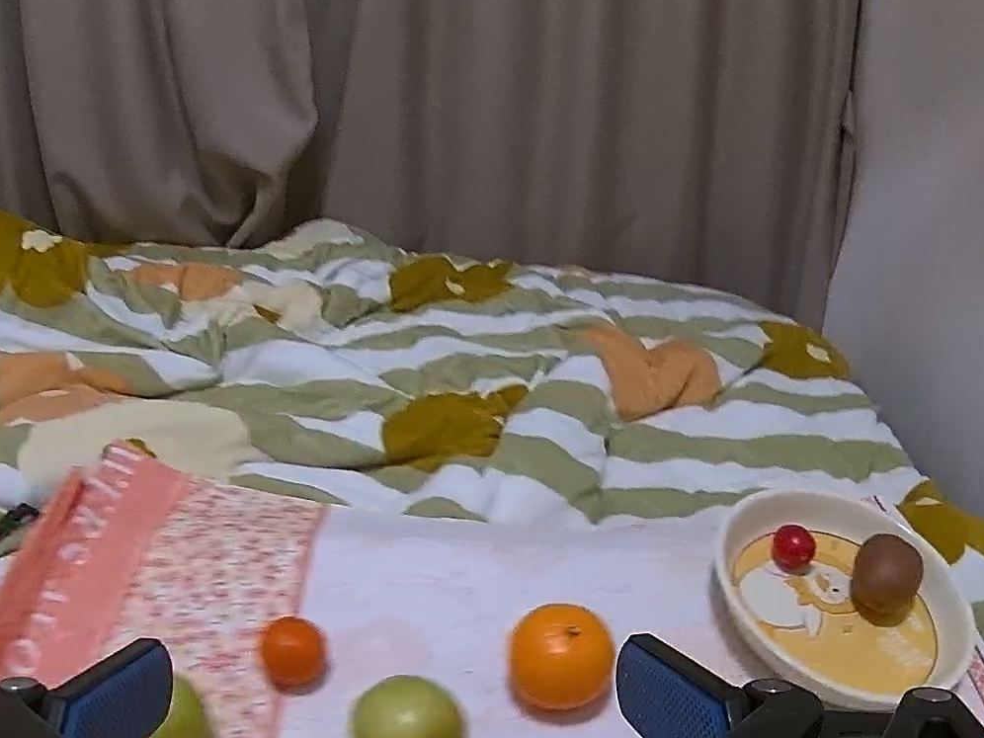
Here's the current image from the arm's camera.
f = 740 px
(1) Teleop here, how wide is the small tangerine so I can set the jaws?
Solution: 1.5 inches
(2) What's farther from the viewpoint: the rumpled green-striped floral quilt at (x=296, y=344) or the green apple?
Solution: The rumpled green-striped floral quilt
(3) Need depth of the small tangerine from the camera.
Solution: 14.9 inches
